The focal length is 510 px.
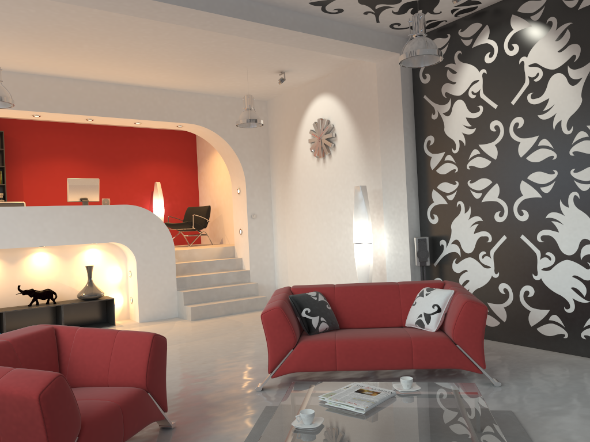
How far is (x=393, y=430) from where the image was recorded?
2517 mm

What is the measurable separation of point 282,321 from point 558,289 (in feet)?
8.80

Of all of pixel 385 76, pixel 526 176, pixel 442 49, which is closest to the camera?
pixel 526 176

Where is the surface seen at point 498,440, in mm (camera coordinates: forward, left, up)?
(2351, -935, -1012)

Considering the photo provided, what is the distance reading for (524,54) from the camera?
5005 millimetres

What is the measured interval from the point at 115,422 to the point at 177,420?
2.86 ft

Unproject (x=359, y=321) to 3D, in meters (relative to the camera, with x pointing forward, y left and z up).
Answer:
(4.63, -0.59, -0.91)

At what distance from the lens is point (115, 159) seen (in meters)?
10.3

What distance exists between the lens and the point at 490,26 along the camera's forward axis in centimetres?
529

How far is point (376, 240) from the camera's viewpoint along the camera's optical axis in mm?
6788

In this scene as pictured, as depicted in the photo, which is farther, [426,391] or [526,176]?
[526,176]

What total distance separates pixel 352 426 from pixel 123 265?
6.01 m

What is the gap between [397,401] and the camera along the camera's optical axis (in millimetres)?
2920

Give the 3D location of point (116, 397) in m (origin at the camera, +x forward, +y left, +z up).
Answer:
(2.91, 1.02, -1.01)

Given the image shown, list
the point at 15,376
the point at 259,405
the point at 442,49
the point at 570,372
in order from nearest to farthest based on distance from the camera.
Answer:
the point at 15,376 → the point at 259,405 → the point at 570,372 → the point at 442,49

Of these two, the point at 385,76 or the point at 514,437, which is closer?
the point at 514,437

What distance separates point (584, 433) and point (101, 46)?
5.89m

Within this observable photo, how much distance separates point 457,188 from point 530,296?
4.56 ft

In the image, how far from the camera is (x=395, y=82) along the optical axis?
20.1 feet

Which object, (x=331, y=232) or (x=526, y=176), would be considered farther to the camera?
(x=331, y=232)

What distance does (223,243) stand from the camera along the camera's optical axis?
34.3 ft

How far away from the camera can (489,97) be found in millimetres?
5335

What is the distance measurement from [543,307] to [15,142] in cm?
897
